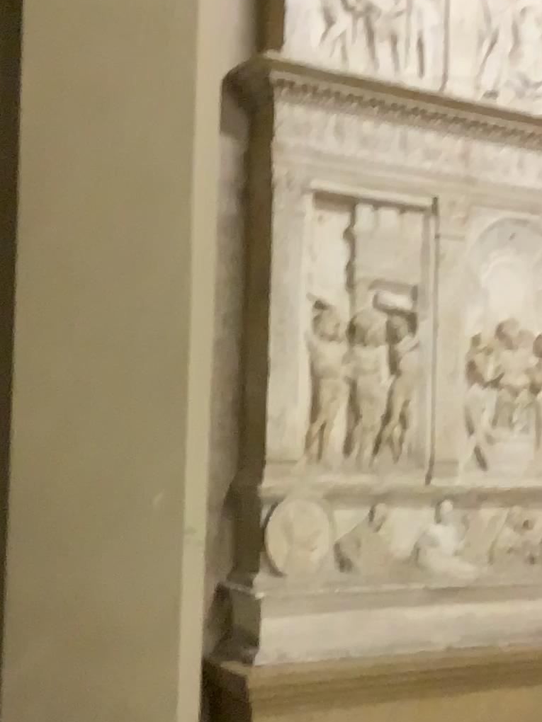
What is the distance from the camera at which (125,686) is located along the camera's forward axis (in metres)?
3.57

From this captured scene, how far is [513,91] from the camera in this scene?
4702 mm

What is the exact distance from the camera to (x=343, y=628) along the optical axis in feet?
13.4

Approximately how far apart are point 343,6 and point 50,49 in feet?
4.20

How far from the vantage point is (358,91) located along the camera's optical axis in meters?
4.29

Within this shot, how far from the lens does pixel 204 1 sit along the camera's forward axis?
158 inches

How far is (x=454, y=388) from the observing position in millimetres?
4565

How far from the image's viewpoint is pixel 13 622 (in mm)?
3417

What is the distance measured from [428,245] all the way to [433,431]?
738 mm

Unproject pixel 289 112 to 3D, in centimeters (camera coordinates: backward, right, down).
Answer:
(-417, 7, -90)

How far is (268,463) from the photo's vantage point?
4.13 m

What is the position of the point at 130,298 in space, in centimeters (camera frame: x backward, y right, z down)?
(-364, -45, -20)

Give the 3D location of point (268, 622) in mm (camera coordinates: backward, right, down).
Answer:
(-3960, -9, 922)

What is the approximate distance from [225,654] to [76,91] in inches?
77.6

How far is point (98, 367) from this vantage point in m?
3.57
